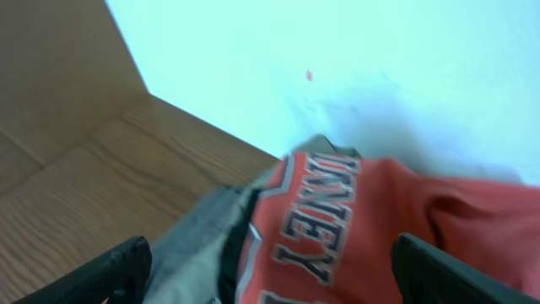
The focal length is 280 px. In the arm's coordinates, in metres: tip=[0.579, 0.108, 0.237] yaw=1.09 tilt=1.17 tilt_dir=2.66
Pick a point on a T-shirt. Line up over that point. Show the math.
T-shirt: pixel (340, 203)
Where the gripper would land: below the picture
Error right in the picture: about 0.058 m
Error up in the picture: about 0.081 m
Picture right, in the arm's axes = (cos(yaw), sin(yaw)) = (cos(1.09), sin(1.09)) = (0.462, 0.887)
Picture up, in the arm's axes = (-sin(yaw), cos(yaw)) = (-0.887, 0.462)
Move = error right * picture right + error up * picture up = 0.058 * (0.462, 0.887) + 0.081 * (-0.887, 0.462) = (-0.045, 0.089) m
Goal = tip + move = (0.579, 0.108) + (-0.045, 0.089) = (0.534, 0.197) m
Distance to move = sqrt((-0.045)^2 + 0.089^2) = 0.100 m
Lined up before the move (within 0.02 m)? 0.100 >= 0.02, so no
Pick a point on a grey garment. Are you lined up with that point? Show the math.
Grey garment: pixel (182, 282)
Where the gripper would land: below the picture
Error right in the picture: about -0.075 m
Error up in the picture: about 0.032 m
Picture right, in the arm's axes = (cos(yaw), sin(yaw)) = (cos(1.09), sin(1.09)) = (0.462, 0.887)
Picture up, in the arm's axes = (-sin(yaw), cos(yaw)) = (-0.887, 0.462)
Move = error right * picture right + error up * picture up = -0.075 * (0.462, 0.887) + 0.032 * (-0.887, 0.462) = (-0.063, -0.052) m
Goal = tip + move = (0.579, 0.108) + (-0.063, -0.052) = (0.516, 0.056) m
Distance to move = sqrt((-0.063)^2 + (-0.052)^2) = 0.082 m
Lined up (within 0.02 m)? 0.082 >= 0.02, so no
